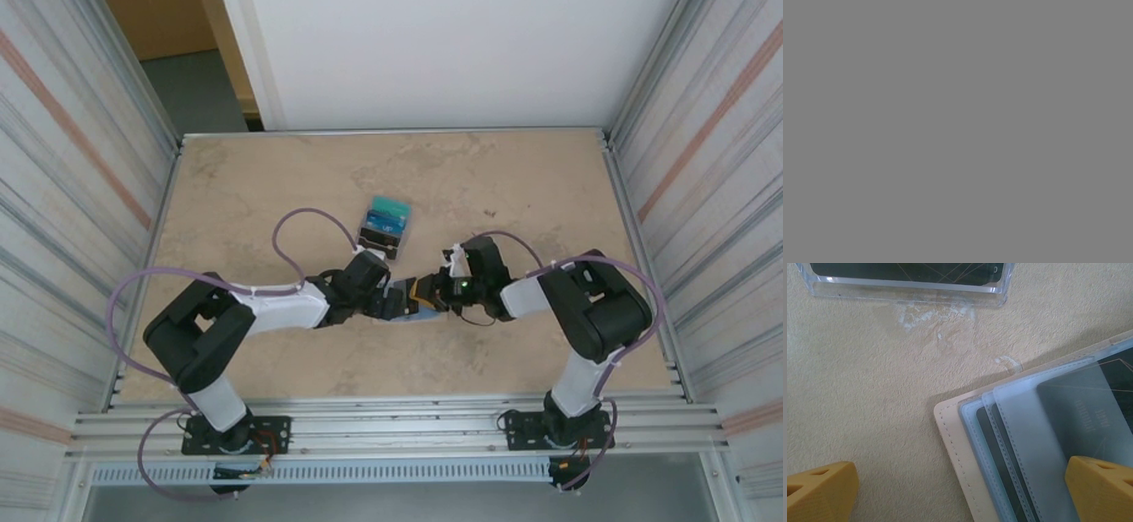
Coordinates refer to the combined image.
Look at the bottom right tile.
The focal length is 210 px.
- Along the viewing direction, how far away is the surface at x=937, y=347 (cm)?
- 11.2 centimeters
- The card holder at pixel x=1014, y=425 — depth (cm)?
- 9.6 centimeters
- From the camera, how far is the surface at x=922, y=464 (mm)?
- 102 millimeters
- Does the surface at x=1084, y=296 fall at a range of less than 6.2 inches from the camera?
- yep
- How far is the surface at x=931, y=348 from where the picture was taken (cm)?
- 11.1 centimeters
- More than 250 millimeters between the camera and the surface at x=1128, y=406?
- nope
